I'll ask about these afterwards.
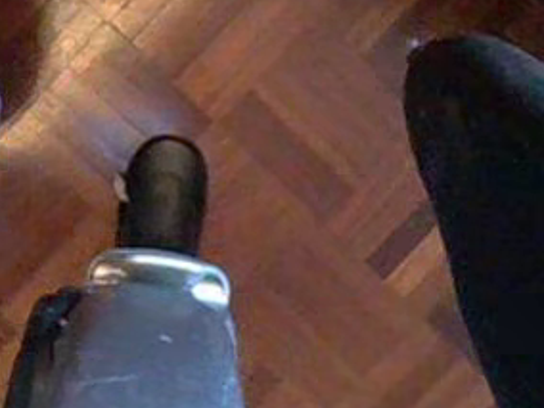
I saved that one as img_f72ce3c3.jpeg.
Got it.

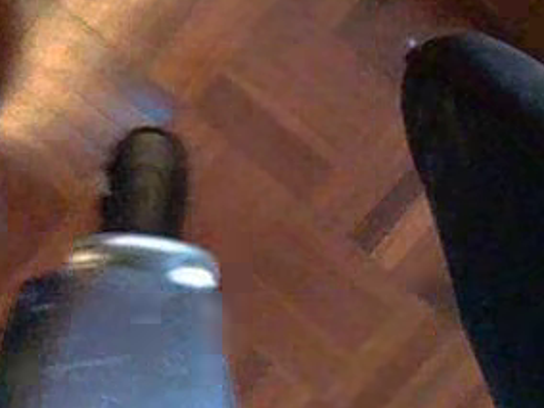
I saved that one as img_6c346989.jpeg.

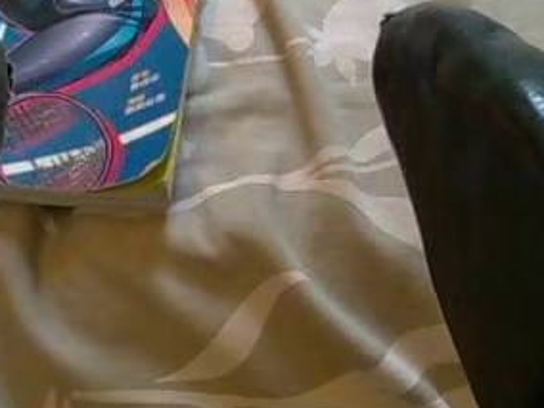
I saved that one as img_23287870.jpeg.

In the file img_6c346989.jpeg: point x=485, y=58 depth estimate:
8.9 cm.
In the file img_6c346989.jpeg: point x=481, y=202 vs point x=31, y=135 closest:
Point x=481, y=202.
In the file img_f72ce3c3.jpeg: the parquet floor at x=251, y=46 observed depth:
63.9 cm.
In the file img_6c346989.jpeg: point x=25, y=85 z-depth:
62.2 cm.
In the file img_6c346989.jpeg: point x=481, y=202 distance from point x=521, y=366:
1.7 cm.
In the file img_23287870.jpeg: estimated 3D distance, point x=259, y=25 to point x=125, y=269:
10.6 cm.
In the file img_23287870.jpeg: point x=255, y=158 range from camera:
26.0 cm.
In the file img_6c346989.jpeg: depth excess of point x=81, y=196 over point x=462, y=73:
55.6 cm.
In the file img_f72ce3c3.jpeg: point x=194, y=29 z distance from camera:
63.1 cm.
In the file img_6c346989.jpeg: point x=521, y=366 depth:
7.9 cm.
